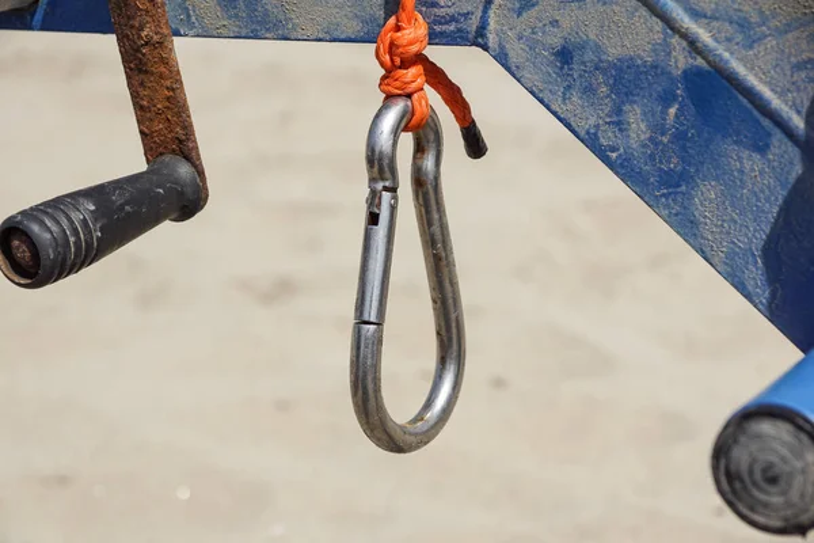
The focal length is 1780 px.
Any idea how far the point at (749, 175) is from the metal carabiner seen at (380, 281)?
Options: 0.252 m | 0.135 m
0.135 m
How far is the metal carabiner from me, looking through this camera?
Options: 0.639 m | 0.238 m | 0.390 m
0.639 m
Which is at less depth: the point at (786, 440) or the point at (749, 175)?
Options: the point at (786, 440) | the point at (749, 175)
the point at (786, 440)
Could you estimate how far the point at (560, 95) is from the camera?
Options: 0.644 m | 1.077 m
0.644 m
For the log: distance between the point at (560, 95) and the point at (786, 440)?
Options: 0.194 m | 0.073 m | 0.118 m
0.194 m
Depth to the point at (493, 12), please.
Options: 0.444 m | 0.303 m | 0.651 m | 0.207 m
0.651 m
